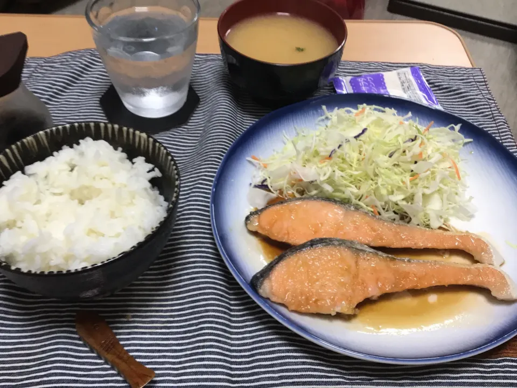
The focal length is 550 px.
How much distance separates the camera from the surface at column 197, row 259? (in inches) Just the number.
13.9
Depth reading at the shredded cabbage salad? (in inches) Just the number.
15.6
What distance separates the black round coaster from the camera? (in inches) Just the number.
17.0
How long would a straight line from the surface at column 278, row 236 to the black round coaster located at column 143, row 122 be? (in inches) Just the number.
6.2
What's nearer the camera in this picture, the grilled salmon fillet located at column 357, row 227 or the purple packet?
grilled salmon fillet
How far does the surface at column 221, row 306 lie from the point of view of this shot? (in inches) Just the number.
13.2
